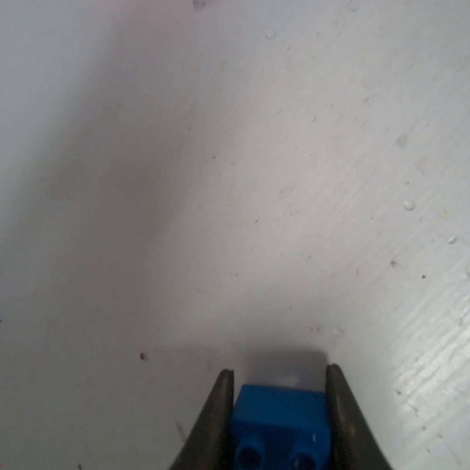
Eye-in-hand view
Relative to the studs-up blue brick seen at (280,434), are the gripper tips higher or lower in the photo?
Higher.

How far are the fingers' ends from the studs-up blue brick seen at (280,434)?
About 21 millimetres.

